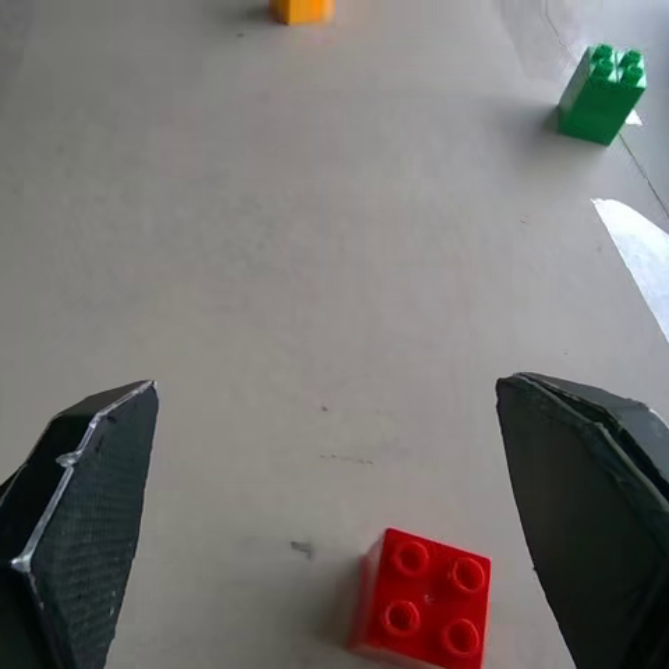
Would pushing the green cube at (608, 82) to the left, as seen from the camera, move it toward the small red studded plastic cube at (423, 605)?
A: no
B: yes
B

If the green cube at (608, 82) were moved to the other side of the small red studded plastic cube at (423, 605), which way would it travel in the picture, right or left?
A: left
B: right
A

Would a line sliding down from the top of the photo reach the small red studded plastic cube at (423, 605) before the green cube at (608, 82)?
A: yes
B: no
B

